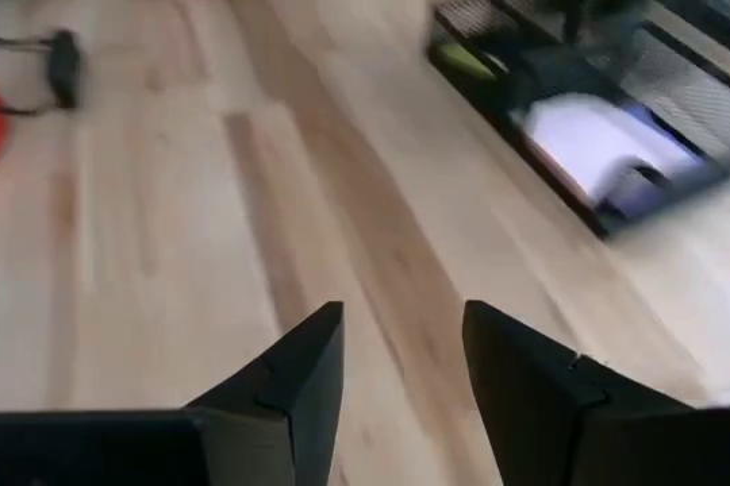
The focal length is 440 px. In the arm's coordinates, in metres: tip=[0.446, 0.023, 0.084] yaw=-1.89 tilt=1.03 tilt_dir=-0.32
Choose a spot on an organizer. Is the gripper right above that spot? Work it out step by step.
Organizer: at (636, 69)
Spot straight below the gripper: (396, 425)
Offset right in the image ≈ 0.171 m
Offset up in the image ≈ 0.226 m
Image right, in the arm's axes = (cos(yaw), sin(yaw)) = (cos(-1.89), sin(-1.89)) = (-0.314, -0.949)
Image up, in the arm's axes = (-sin(yaw), cos(yaw)) = (0.949, -0.314)
Move = offset right × image right + offset up × image up = 0.171 × (-0.314, -0.949) + 0.226 × (0.949, -0.314) = (0.161, -0.233) m
New position = tip + move = (0.446, 0.023) + (0.161, -0.233) = (0.607, -0.210) m
Length of the move = √(0.161² + (-0.233)²) = 0.283 m
Lined up (within 0.02 m)? 0.283 ≥ 0.02, so no
